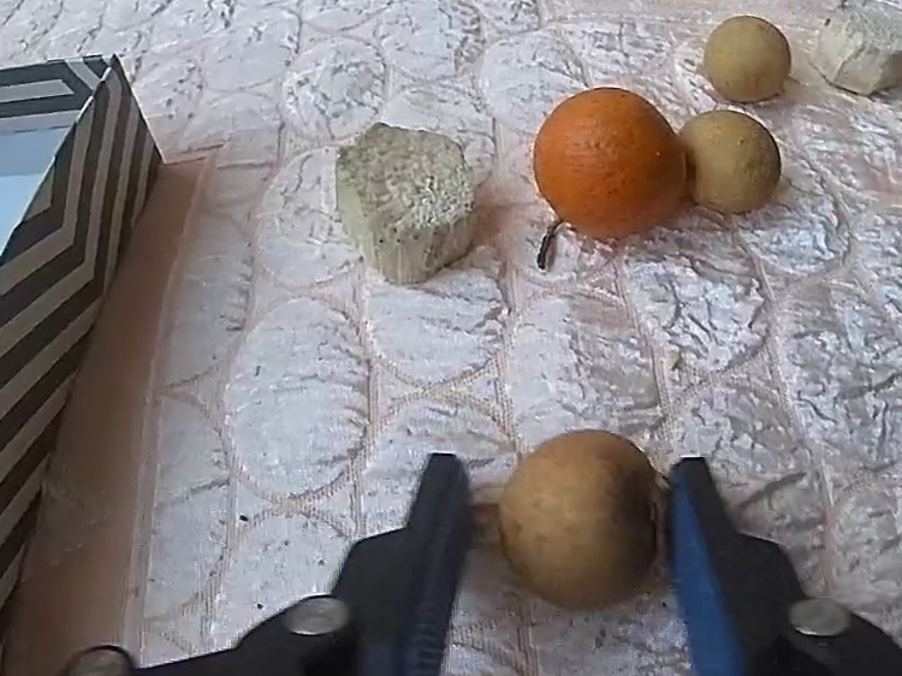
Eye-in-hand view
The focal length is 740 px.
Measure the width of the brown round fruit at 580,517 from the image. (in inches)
It measures about 1.0 in.
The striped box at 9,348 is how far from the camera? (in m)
It's about 0.107 m away.
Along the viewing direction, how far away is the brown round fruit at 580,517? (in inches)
4.2 in or so.
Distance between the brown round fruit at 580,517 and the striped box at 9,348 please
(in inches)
I'd say 4.2 in.
